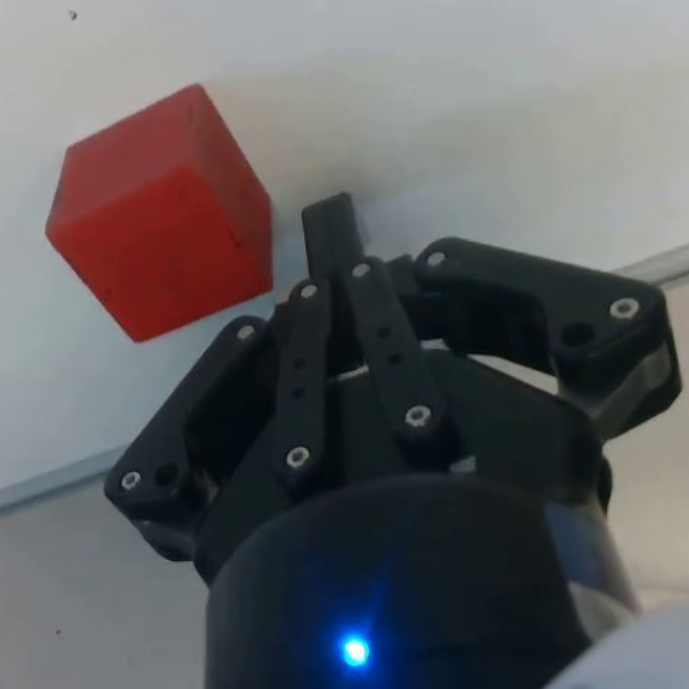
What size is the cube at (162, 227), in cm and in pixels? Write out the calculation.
True size ≈ 6.8 cm
Opposite edges: (111, 125), (207, 314)
Size in pixels = √((207 - 111)² + (314 - 125)²) = 212 px
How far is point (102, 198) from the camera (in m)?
0.25
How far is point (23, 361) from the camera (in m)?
0.35
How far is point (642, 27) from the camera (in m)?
0.26
